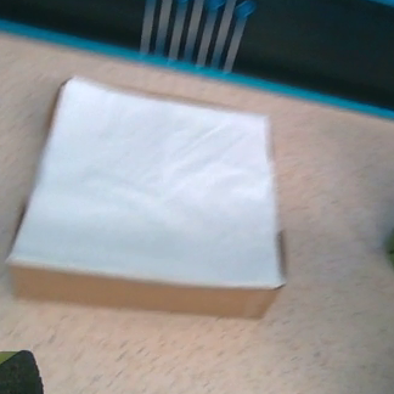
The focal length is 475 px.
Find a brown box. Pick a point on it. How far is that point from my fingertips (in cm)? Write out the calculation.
Where the fingertips would meet: pixel (268, 378), depth ≈ 9.3 cm
Brown box: pixel (155, 200), depth ≈ 39.5 cm
Ahead = object depth - fingertip depth = 39.5 - 9.3 = 30.2 cm
Right of the fingertips ≈ -9.0 cm
Down from the fingertips ≈ -3.8 cm
Distance = √(ahead² + right² + down²) = √(30.2² + (-9.0)² + (-3.8)²) = 31.7 cm
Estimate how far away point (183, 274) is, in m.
0.36
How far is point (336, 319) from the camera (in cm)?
44.5
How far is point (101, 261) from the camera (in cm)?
34.8
